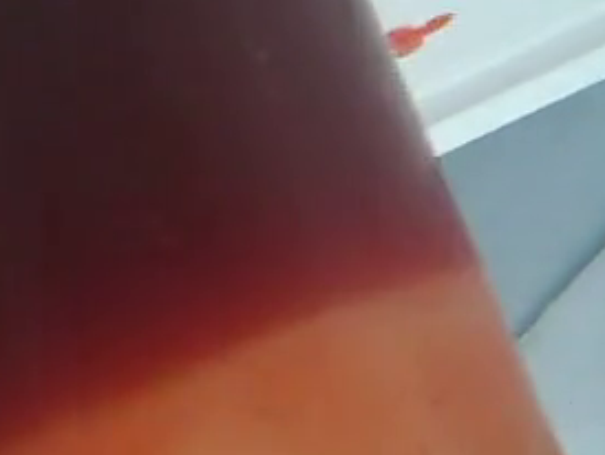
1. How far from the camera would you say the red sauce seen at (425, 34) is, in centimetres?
35.9 centimetres.
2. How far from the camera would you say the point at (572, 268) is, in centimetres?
107.9 centimetres.
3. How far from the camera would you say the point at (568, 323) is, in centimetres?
107.4 centimetres.
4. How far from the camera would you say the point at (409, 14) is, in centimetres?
33.4 centimetres.
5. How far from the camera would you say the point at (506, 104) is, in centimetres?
52.8 centimetres.
